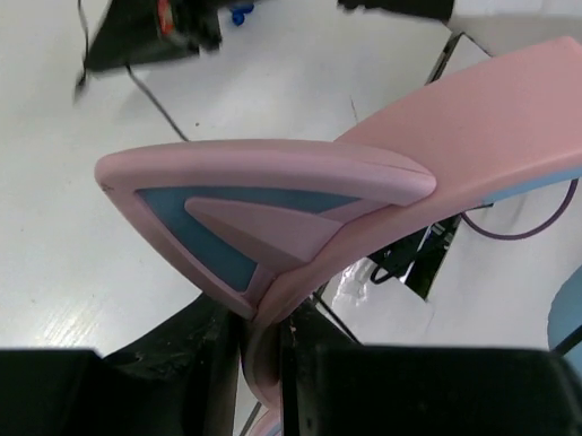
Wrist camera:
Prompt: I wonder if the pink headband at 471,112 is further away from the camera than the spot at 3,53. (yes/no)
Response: no

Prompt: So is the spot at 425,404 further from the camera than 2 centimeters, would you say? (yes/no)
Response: yes

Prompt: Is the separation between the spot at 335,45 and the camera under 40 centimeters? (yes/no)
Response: no

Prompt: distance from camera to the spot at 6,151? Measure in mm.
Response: about 447 millimeters

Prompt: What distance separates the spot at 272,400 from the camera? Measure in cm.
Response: about 13 centimeters

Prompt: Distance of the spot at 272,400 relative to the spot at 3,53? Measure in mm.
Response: about 508 millimeters

